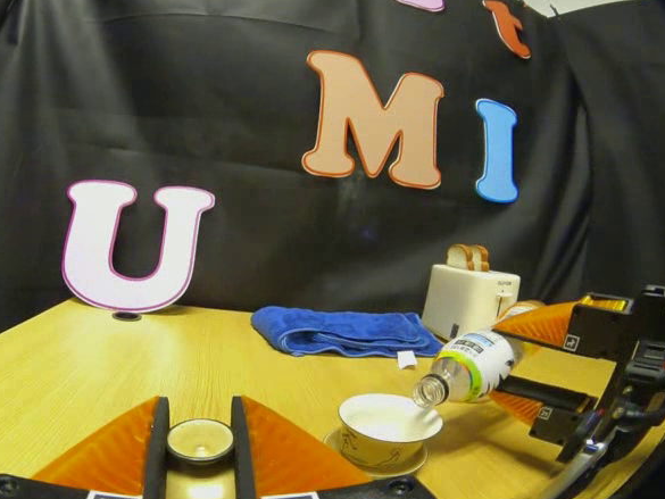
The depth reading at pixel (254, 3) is 25.4 inches.
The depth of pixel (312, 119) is 28.5 inches.
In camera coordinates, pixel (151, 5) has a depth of 22.5 inches.
